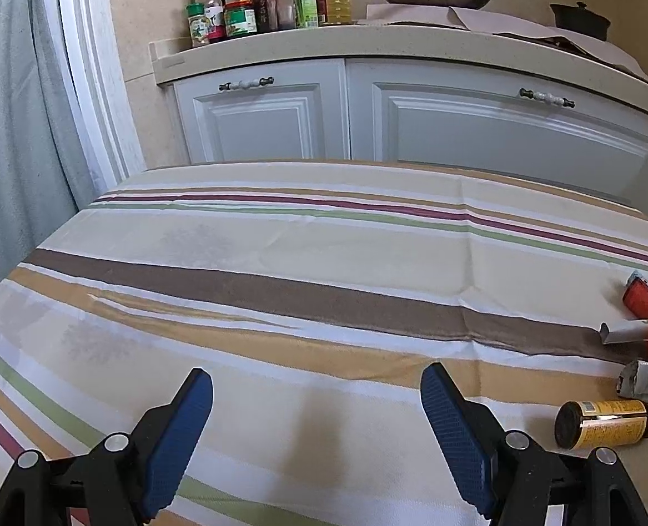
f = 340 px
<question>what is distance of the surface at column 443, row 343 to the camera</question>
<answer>18.1 cm</answer>
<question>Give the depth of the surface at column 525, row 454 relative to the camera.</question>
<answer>6.2 cm</answer>
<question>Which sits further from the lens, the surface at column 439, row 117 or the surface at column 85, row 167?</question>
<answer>the surface at column 439, row 117</answer>
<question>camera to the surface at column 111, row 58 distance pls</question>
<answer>47.7 cm</answer>
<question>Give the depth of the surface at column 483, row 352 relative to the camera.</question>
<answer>17.3 cm</answer>
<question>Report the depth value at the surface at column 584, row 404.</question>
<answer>11.6 cm</answer>
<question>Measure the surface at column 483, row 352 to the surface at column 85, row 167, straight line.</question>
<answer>65.4 cm</answer>
